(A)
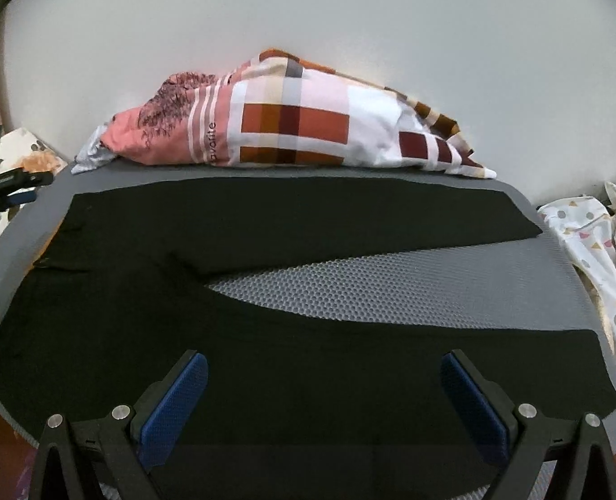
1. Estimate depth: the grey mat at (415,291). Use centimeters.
Approx. 27.5 centimetres.
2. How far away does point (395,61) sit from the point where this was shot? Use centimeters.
Approx. 46.8 centimetres.
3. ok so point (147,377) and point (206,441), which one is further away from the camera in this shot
Point (147,377).
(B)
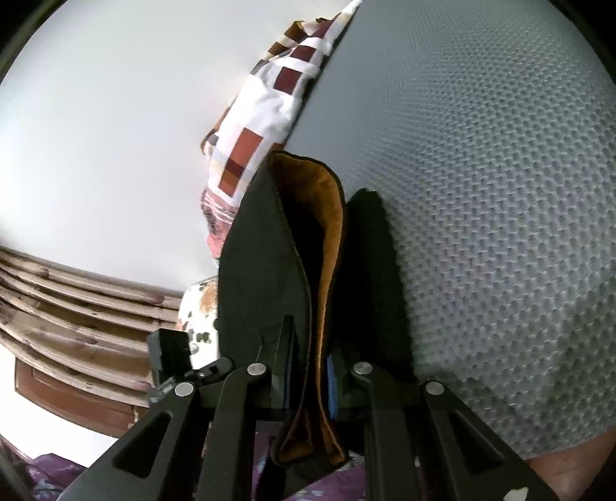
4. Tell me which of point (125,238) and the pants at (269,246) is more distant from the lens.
Point (125,238).
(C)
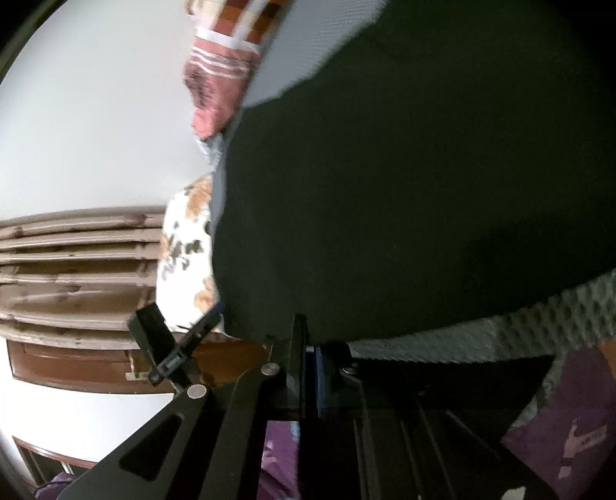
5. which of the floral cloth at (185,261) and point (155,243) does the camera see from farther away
Point (155,243).
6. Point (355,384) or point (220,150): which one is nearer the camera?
Point (355,384).
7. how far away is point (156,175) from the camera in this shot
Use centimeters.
Approx. 81.4 centimetres.
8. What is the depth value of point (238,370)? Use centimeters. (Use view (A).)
Approx. 20.0 centimetres.
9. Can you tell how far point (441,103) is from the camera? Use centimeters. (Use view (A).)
Approx. 51.4 centimetres.
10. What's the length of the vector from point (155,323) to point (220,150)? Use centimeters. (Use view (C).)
Approx. 51.6 centimetres.
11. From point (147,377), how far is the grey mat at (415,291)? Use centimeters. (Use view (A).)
Approx. 27.1 centimetres.
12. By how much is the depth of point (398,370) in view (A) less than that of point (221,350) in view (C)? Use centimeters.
102.2 centimetres.
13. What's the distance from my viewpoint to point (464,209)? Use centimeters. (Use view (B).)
Approx. 9.3 centimetres.
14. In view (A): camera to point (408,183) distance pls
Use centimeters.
Approx. 43.4 centimetres.
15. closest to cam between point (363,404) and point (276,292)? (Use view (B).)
Point (363,404).
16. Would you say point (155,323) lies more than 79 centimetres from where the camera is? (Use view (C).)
No.
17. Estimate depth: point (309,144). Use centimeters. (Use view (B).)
Approx. 31.9 centimetres.
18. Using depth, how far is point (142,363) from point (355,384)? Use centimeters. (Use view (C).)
Approx. 139.0 centimetres.
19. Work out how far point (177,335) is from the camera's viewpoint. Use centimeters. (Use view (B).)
Approx. 31.8 centimetres.
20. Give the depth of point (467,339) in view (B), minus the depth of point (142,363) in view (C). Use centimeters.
-89.6 centimetres.
